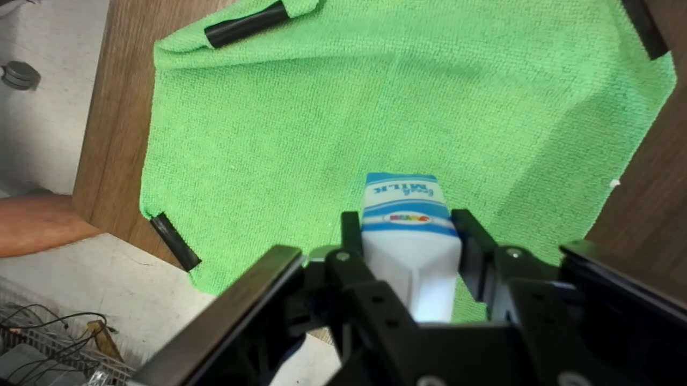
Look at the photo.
Between the spot at pixel 162,272 and the milk box located at 408,201, the one that lies farther from the camera is the spot at pixel 162,272.
The spot at pixel 359,17 sits 8.8 inches from the camera.
The spot at pixel 72,257 lies at roughly 45.9 inches from the camera.
Of the spot at pixel 138,128 and the spot at pixel 466,338, the shallower in depth is the spot at pixel 466,338.
